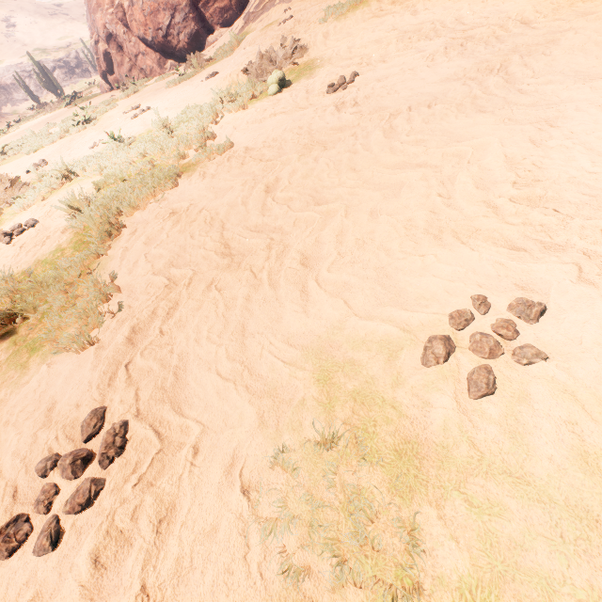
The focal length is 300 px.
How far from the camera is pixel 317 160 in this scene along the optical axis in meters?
3.34

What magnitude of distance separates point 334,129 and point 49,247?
405cm

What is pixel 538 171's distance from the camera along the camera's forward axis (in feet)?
6.96

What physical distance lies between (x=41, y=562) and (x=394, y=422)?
1698mm

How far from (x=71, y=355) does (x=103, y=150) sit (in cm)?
635

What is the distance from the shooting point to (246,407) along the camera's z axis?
5.12ft

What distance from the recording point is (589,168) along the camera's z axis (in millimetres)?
1998

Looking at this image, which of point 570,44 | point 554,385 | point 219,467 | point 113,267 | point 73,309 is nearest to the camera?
point 554,385

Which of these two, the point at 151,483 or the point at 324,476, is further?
the point at 151,483

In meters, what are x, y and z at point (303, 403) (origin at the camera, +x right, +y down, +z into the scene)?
(0.01, 0.51, 1.50)

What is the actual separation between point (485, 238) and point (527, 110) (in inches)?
69.7

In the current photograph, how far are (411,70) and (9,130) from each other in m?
30.9

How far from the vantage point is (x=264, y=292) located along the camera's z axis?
84.2 inches

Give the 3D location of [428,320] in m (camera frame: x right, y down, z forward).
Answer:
(0.67, 0.10, 1.59)

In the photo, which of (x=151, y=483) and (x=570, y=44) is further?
(x=570, y=44)

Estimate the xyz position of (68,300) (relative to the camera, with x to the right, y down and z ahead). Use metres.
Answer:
(-2.21, 0.00, 2.86)

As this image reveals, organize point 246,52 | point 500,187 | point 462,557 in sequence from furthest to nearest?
1. point 246,52
2. point 500,187
3. point 462,557

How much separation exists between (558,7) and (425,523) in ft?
21.4

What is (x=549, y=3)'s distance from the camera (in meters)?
4.34

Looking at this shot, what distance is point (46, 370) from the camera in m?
2.23

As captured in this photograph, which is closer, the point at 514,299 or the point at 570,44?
the point at 514,299

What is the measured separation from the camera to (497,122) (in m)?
2.72

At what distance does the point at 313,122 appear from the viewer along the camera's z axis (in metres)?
4.18
